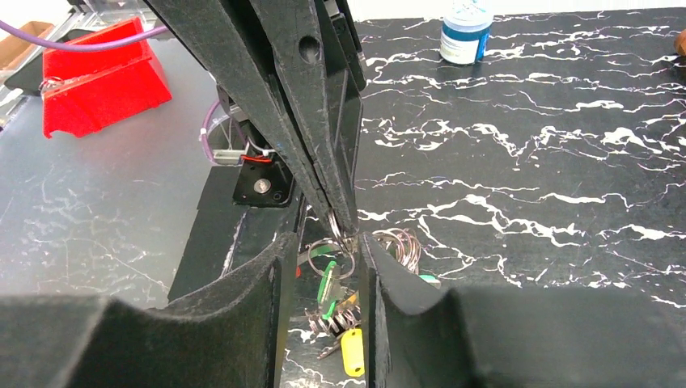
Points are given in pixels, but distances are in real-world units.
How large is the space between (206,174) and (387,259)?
38.4cm

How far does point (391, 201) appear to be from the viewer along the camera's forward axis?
1.275 feet

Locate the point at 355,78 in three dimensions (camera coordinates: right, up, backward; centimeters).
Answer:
(0.6, 6.3, -18.3)

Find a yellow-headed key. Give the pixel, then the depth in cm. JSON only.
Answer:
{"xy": [353, 352], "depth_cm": 29.5}

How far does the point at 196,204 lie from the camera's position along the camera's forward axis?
1.368 feet

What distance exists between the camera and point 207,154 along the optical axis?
0.457m

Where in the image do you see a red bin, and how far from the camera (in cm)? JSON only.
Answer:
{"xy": [101, 76], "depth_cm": 45.5}

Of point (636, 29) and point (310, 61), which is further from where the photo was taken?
point (636, 29)

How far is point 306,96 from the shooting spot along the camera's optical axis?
136 millimetres

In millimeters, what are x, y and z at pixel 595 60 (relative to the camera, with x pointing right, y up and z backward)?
(343, 187, -472)

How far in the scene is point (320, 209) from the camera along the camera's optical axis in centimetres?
15.4

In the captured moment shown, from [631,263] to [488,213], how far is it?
0.132m

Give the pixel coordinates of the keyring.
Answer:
[333,226]

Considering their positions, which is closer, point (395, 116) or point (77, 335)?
point (77, 335)

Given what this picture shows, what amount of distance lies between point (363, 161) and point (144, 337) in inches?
15.40

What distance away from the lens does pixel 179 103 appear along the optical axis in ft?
1.719

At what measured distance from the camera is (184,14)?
0.119 m

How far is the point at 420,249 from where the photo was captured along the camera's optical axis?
0.353m

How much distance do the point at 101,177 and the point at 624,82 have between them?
0.693m

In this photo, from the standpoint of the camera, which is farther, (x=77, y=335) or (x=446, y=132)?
(x=446, y=132)
